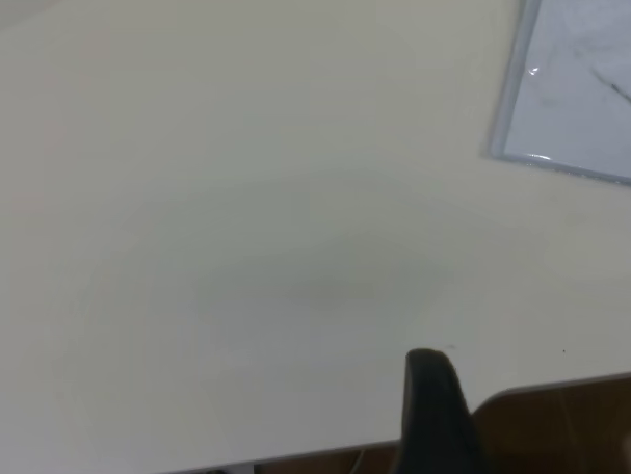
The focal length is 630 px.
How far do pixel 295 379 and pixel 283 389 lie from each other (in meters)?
0.011

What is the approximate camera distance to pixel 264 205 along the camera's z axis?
499mm

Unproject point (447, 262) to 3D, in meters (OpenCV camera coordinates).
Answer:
(0.097, 0.019, 0.467)

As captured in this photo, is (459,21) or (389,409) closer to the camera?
(389,409)

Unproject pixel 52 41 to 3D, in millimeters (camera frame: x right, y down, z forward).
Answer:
(-238, -178, 588)

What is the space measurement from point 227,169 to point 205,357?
6.07 inches

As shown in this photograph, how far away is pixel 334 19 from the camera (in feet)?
1.886

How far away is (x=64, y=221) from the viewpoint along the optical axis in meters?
0.505

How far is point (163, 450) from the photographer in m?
0.423

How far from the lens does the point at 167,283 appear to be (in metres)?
0.475

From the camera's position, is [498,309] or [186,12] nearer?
[498,309]

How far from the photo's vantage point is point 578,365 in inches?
16.87

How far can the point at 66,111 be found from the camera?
1.810ft

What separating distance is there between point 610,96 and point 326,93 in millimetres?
229

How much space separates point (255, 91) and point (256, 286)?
178 millimetres

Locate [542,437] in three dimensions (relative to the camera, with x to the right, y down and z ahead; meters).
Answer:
(0.466, 0.413, 1.313)

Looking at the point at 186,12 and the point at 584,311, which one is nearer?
the point at 584,311

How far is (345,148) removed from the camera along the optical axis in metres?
0.516

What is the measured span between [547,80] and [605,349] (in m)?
0.227

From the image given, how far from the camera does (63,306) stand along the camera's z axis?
1.553 ft

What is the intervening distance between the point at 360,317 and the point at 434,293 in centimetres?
5.6
